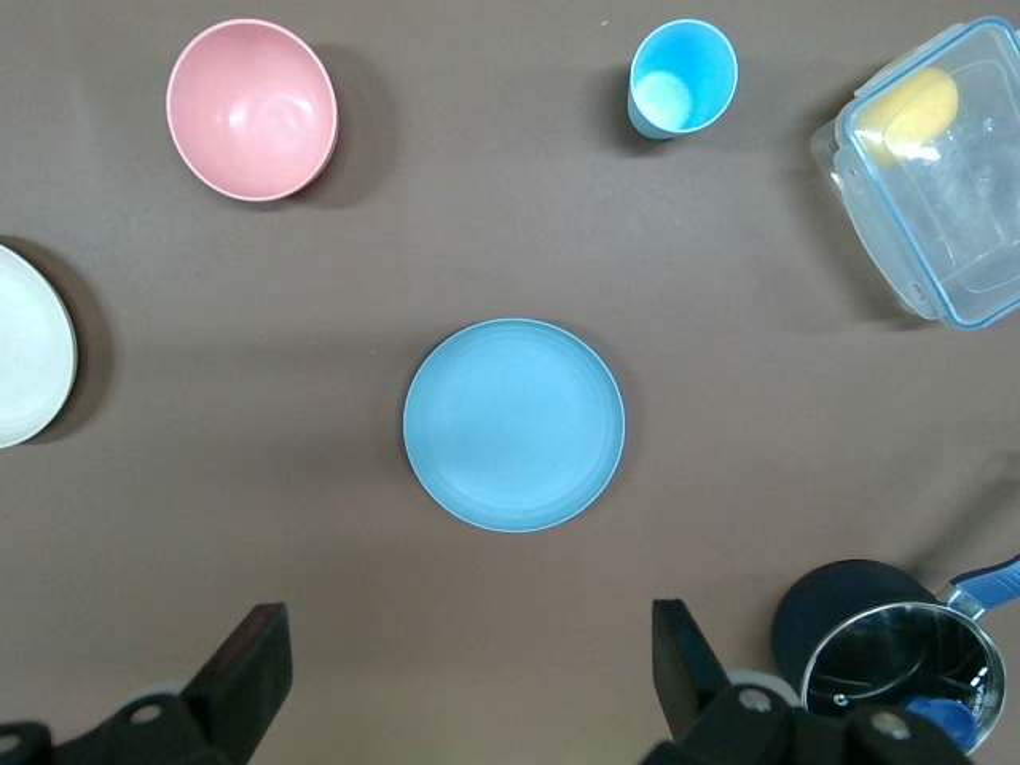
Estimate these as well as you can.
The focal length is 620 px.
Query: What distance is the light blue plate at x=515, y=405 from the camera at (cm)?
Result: 56.8 cm
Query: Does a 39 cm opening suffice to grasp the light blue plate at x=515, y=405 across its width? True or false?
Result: true
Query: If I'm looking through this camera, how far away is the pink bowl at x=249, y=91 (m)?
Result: 0.511 m
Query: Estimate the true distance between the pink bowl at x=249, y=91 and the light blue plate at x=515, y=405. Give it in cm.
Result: 35.0 cm
